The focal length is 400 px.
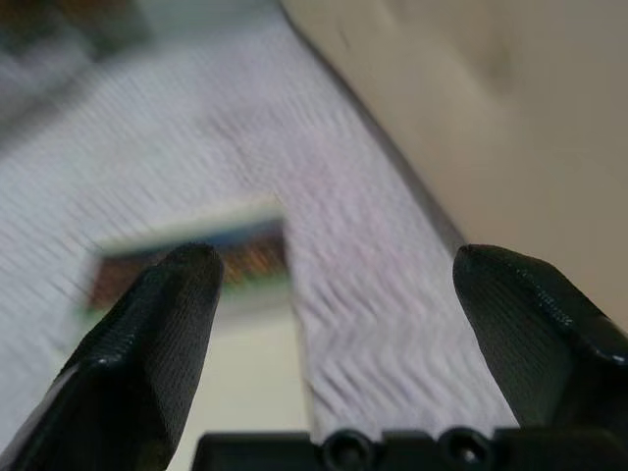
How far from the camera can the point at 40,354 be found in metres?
0.337

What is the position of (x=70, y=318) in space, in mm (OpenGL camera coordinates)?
(-222, -79, -360)

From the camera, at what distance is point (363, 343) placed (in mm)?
303

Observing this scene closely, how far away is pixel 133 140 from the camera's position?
589 millimetres

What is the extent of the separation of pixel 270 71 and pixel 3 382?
1.882 ft

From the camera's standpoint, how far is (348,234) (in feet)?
1.263

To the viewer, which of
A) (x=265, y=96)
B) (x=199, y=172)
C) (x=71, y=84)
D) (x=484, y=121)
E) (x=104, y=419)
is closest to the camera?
(x=104, y=419)

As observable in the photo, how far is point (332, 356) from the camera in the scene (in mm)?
300

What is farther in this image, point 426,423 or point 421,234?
point 421,234

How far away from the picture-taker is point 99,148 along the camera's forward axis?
58.9cm

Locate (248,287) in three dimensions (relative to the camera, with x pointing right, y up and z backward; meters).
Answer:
(-0.059, -0.049, -0.354)

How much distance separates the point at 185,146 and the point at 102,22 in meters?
0.535

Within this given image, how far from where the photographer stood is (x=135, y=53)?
2.847ft

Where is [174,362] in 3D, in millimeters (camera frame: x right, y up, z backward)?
(-25, -23, -70)

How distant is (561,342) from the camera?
0.210ft

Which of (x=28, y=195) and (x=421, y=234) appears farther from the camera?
(x=28, y=195)

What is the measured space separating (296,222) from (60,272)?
247 mm

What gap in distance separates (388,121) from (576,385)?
356 mm

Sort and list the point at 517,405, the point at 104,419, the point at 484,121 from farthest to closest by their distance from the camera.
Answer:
the point at 484,121 > the point at 517,405 > the point at 104,419

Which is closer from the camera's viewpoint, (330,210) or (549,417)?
(549,417)

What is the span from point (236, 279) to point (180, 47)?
2.259ft

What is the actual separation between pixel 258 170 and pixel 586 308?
44.0 cm

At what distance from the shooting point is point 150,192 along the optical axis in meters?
0.483
